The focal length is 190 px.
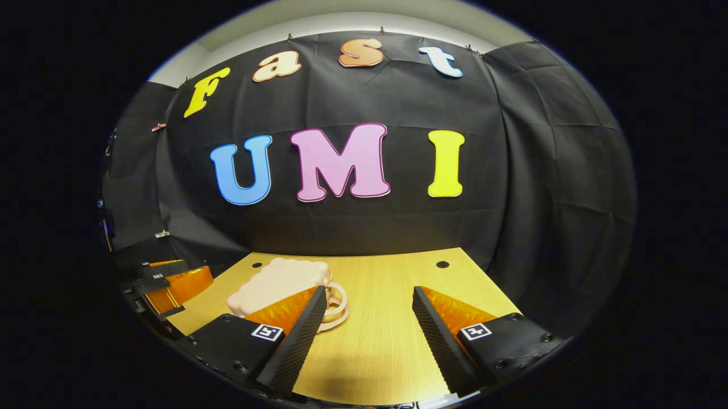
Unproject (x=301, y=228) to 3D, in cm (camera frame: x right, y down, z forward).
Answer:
(-27.6, 8.7, 76.0)

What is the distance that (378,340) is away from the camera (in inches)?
14.01

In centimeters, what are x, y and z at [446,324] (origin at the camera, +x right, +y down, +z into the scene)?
(4.8, 7.6, 7.9)

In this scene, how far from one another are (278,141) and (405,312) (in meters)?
0.789

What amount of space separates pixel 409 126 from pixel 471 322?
2.314 ft

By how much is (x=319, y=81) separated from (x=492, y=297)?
3.532 feet

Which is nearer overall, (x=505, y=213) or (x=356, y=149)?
(x=356, y=149)

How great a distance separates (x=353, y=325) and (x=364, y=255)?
44.1cm

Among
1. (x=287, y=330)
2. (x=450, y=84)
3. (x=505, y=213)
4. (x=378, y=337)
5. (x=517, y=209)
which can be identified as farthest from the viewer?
(x=505, y=213)

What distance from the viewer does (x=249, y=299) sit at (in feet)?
1.099

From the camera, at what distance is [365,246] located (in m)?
0.812

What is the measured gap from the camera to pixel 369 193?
69.0cm

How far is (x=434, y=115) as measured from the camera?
1.984 feet

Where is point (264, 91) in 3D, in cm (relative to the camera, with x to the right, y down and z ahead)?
(-40.7, -54.8, 50.2)

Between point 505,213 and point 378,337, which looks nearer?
point 378,337

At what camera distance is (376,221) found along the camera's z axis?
29.42 inches

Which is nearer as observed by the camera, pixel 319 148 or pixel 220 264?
pixel 319 148

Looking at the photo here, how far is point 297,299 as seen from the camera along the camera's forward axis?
118 mm

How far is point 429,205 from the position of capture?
0.725 meters

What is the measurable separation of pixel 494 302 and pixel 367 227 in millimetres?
598

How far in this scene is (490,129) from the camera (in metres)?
0.626

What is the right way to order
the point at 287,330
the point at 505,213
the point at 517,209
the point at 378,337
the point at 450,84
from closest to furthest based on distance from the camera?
the point at 287,330 → the point at 378,337 → the point at 450,84 → the point at 517,209 → the point at 505,213

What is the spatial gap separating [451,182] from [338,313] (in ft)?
2.285
